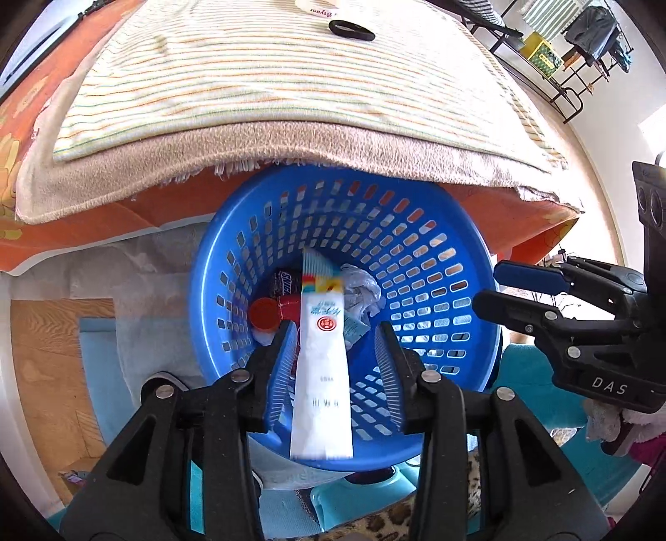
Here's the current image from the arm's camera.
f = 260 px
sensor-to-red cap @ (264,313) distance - 335 millimeters.
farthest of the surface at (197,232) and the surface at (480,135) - The surface at (197,232).
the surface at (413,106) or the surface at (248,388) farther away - The surface at (413,106).
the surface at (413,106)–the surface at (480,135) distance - 69 millimeters.
